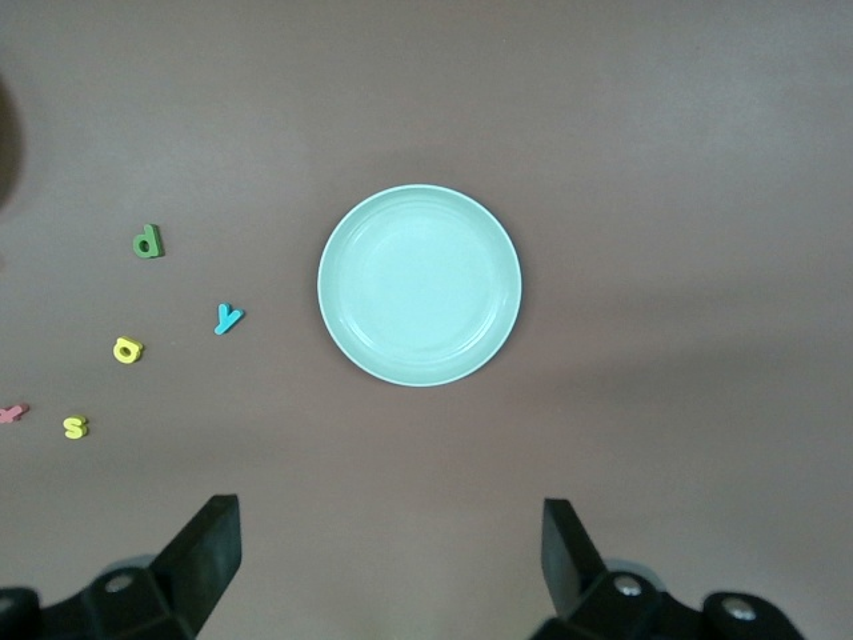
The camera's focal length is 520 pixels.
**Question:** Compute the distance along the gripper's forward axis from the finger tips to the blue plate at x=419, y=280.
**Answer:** About 0.369 m

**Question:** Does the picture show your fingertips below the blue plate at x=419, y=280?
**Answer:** Yes

